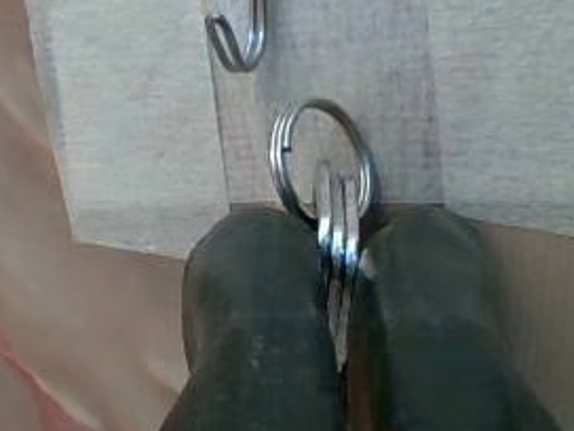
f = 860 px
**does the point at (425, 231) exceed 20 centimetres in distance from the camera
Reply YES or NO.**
NO

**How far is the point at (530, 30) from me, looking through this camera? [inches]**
About 4.0 inches.

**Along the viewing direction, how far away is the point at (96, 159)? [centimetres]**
The camera is 14.5 centimetres from the point at (96, 159).

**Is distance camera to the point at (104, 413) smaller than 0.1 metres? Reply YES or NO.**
NO

